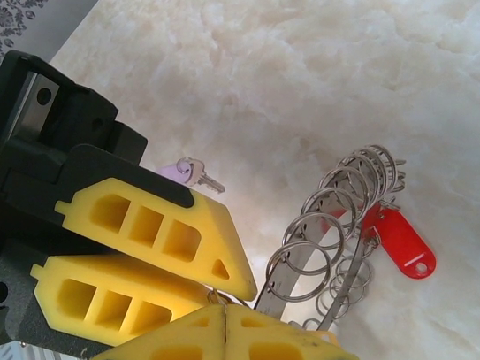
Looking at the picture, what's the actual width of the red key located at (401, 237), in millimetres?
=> 22mm
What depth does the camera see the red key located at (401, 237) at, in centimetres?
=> 22cm
